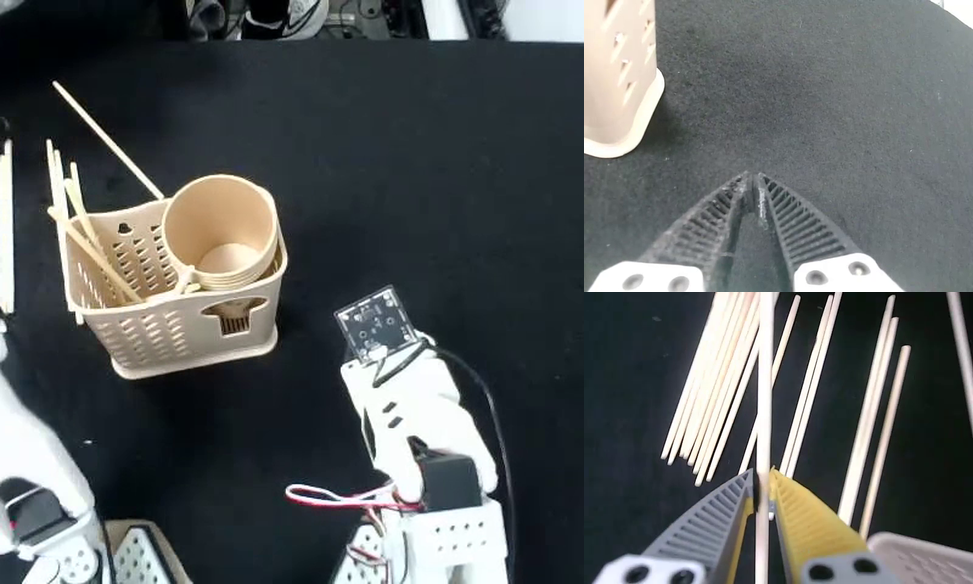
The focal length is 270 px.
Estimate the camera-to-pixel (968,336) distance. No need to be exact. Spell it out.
twenty-three centimetres
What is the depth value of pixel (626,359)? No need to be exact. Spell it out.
twenty-three centimetres
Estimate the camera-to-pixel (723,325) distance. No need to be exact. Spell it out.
twenty-three centimetres
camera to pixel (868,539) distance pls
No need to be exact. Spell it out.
twenty-five centimetres
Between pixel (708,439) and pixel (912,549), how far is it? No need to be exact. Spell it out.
twenty centimetres
